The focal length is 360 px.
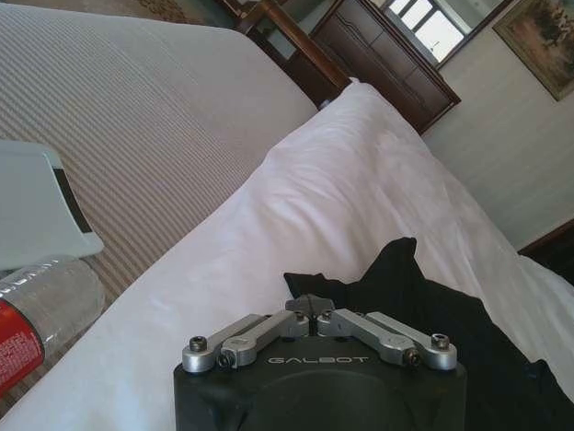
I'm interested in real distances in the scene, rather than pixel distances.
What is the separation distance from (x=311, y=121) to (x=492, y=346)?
2.389 feet

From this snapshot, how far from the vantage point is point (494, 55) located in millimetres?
2884

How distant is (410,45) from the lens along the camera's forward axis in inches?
102.34

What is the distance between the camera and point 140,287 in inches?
11.05

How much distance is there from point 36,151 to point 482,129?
3417 mm

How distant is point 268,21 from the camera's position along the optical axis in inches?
55.09

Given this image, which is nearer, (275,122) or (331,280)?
(331,280)

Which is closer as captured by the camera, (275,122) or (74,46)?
(74,46)

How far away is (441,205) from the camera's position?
30.08 inches

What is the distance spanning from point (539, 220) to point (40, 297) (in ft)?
12.784

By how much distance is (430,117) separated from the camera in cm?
274.5

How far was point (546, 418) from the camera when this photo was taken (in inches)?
15.68

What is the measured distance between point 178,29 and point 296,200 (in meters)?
0.746

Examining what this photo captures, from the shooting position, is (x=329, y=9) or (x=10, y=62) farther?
(x=329, y=9)

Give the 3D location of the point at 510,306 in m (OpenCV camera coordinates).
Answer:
(0.410, 0.166, 0.657)

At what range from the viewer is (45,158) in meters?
0.379

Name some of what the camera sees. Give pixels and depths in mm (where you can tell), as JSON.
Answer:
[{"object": "striped bench", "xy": [130, 116], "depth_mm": 537}, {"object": "water bottle", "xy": [33, 314]}, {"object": "T-shirt", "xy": [457, 320], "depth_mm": 396}]

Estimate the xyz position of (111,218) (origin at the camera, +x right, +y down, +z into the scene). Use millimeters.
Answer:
(-192, 4, 397)
